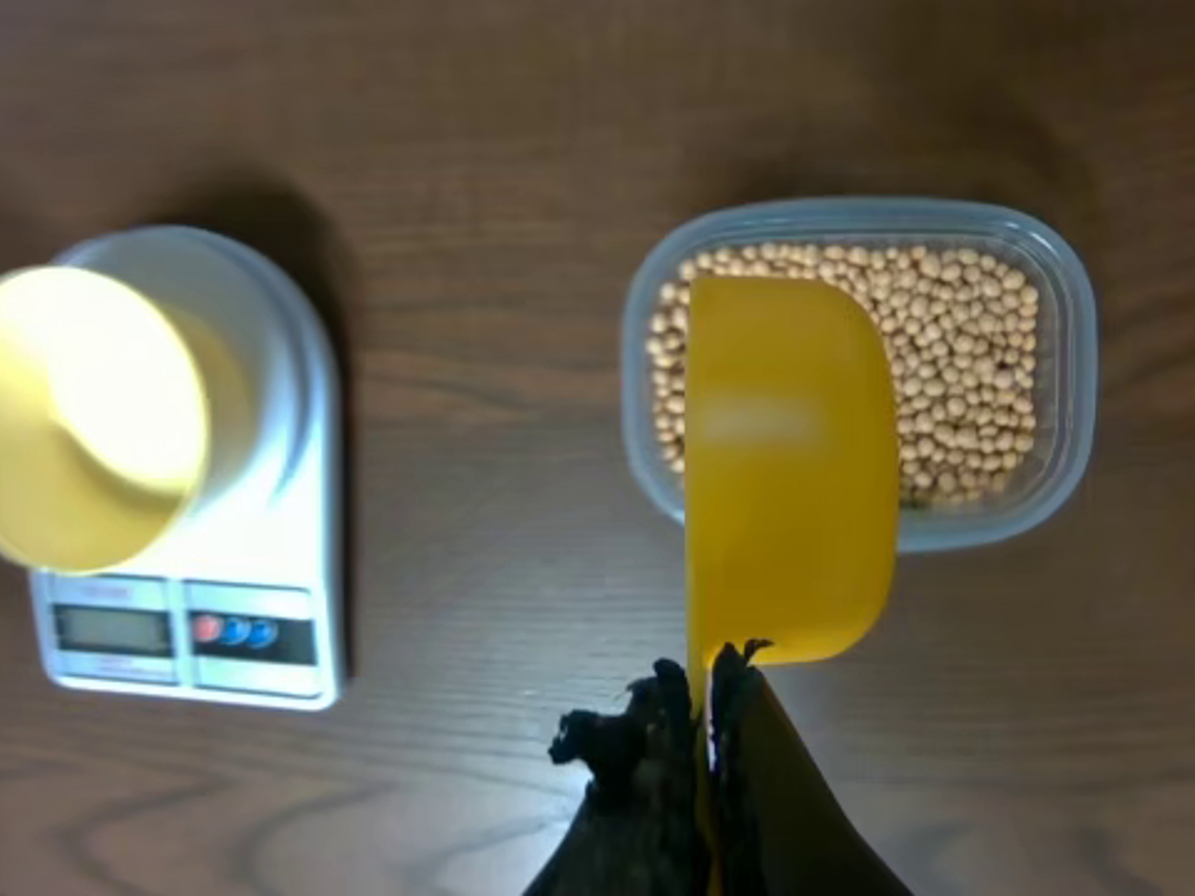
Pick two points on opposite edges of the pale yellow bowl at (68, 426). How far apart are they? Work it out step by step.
Actual size ~ 11.8 cm
Opposite edges: (65, 267), (65, 571)
Size in pixels = 571 - 267 = 304 px
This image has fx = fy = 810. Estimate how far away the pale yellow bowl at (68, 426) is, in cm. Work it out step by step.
Distance = focal length * actual size / size in pixels = 810 * 11.8 / 304 = 31.4 cm
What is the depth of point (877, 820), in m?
0.361
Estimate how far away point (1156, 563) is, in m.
0.337
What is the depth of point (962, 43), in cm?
33.4
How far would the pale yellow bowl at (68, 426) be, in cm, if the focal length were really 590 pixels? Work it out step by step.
Distance = focal length * actual size / size in pixels = 590 * 11.8 / 304 = 22.9 cm
